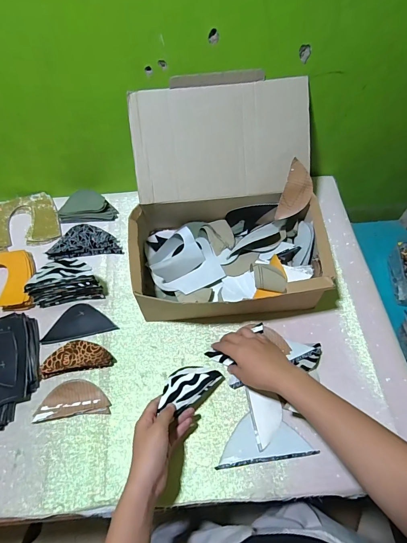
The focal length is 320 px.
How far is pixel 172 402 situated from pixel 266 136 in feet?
1.55

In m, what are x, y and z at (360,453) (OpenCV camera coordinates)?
(0.166, 0.193, 0.338)

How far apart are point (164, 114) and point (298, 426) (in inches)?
21.89

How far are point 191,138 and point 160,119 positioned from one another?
0.06m

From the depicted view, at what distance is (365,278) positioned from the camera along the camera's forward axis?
23.53 inches

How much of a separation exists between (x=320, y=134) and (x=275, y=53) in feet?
0.62

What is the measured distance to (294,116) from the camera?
557 millimetres

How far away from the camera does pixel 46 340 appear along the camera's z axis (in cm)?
56.7

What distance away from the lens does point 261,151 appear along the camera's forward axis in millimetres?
576

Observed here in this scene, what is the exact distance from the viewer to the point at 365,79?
1.839 ft

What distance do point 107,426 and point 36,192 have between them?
0.53 metres

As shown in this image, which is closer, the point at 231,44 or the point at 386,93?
the point at 231,44

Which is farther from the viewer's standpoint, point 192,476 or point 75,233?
point 75,233

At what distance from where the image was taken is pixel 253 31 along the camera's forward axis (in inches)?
19.03

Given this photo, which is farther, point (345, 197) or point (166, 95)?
point (345, 197)

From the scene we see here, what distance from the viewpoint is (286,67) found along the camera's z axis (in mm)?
533

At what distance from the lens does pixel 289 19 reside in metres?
0.48

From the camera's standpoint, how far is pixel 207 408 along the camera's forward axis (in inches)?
20.05

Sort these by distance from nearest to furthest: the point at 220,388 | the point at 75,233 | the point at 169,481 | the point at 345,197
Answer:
the point at 169,481
the point at 220,388
the point at 75,233
the point at 345,197

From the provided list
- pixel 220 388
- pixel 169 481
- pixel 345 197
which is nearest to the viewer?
pixel 169 481

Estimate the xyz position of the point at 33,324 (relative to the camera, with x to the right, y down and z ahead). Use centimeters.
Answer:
(-30.7, 9.6, 57.8)

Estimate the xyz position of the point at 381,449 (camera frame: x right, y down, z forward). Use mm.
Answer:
(182, 183, 328)

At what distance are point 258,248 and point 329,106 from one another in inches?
11.52
